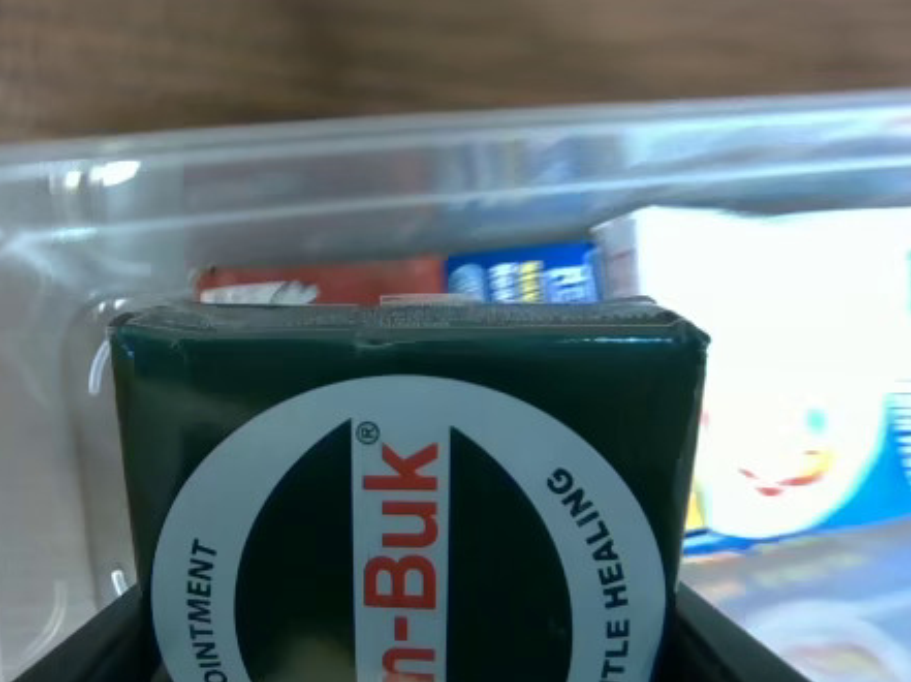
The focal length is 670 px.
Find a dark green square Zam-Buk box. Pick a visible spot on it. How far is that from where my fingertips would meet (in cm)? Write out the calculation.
Where the fingertips would meet: pixel (380, 606), depth ≈ 9.5 cm
Dark green square Zam-Buk box: pixel (407, 463), depth ≈ 6.9 cm
Ahead = object depth − fingertip depth = 6.9 − 9.5 = -2.6 cm
Right of the fingertips ≈ 0.3 cm
Down from the fingertips ≈ -2.4 cm
Total distance = √(ahead² + right² + down²) = √((-2.6)² + 0.3² + (-2.4)²) = 3.6 cm
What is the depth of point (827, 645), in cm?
25.0
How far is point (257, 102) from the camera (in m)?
0.220
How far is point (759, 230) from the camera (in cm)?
18.7
